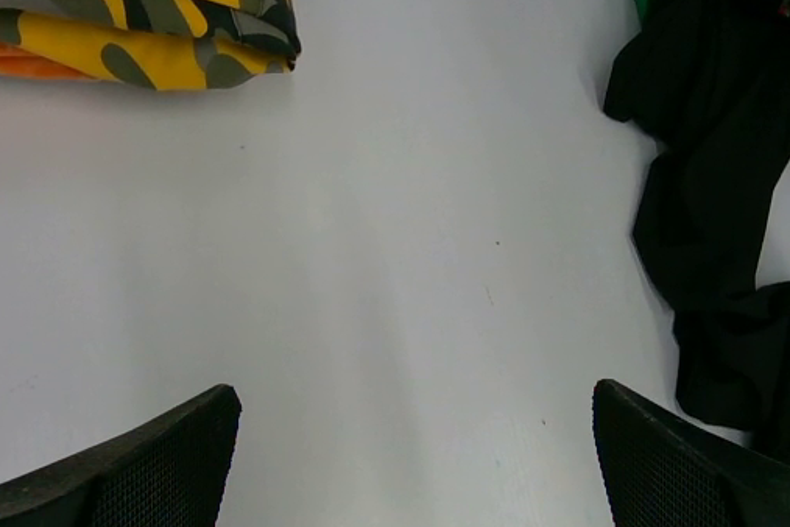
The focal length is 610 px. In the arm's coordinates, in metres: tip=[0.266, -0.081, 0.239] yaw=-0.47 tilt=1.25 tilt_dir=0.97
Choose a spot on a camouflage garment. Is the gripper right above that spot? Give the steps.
Camouflage garment: pixel (165, 16)
Going straight down, the gripper lands at: (262, 478)
Offset right in the image ≈ -0.082 m
Offset up in the image ≈ 0.216 m
Image right, in the arm's axes = (cos(yaw), sin(yaw)) = (cos(-0.47), sin(-0.47)) = (0.892, -0.453)
Image up, in the arm's axes = (-sin(yaw), cos(yaw)) = (0.453, 0.892)
Move = offset right × image right + offset up × image up = -0.082 × (0.892, -0.453) + 0.216 × (0.453, 0.892) = (0.025, 0.230) m
New position = tip + move = (0.266, -0.081) + (0.025, 0.230) = (0.291, 0.149) m
Length of the move = √(0.025² + 0.230²) = 0.231 m
Lined up (within 0.02 m)? 0.231 ≥ 0.02, so no
